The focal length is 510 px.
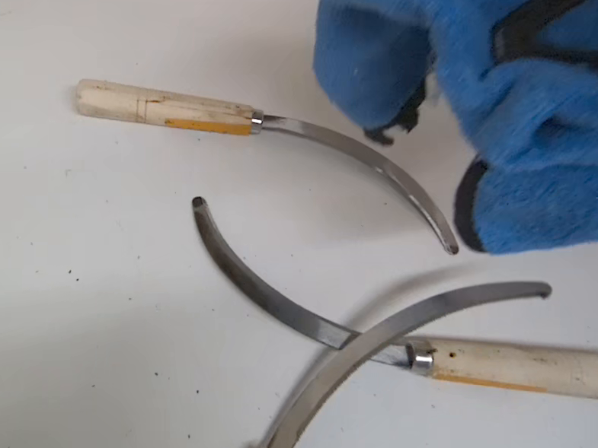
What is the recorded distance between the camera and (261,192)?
1.175ft

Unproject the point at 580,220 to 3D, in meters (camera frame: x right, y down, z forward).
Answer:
(0.108, -0.002, 0.233)

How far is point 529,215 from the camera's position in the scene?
0.238 metres

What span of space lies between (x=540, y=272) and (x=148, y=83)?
0.306 metres

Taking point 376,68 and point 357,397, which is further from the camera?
point 357,397

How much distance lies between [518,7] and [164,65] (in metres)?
0.269

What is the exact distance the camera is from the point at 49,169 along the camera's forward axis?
319 mm

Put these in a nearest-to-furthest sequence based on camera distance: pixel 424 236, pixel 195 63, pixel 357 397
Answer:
pixel 357 397, pixel 424 236, pixel 195 63

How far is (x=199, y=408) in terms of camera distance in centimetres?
27.3

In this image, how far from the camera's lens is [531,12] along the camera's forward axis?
0.209 meters

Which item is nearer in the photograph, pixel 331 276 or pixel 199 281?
pixel 199 281

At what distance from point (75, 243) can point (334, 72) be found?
7.09 inches

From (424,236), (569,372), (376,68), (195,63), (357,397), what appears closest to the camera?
(376,68)

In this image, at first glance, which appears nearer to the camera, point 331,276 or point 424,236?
point 331,276

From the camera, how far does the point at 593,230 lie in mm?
237

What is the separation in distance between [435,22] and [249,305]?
0.575 feet

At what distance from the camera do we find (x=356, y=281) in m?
0.343

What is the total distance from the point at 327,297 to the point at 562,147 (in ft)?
0.517

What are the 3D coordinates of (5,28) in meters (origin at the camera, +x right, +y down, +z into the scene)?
(-0.240, -0.150, 0.374)

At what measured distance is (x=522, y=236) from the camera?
0.245m

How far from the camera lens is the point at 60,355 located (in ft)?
0.864

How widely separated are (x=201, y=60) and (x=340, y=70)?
0.577 ft

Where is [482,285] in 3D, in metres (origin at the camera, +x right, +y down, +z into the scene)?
(0.114, 0.037, 0.369)
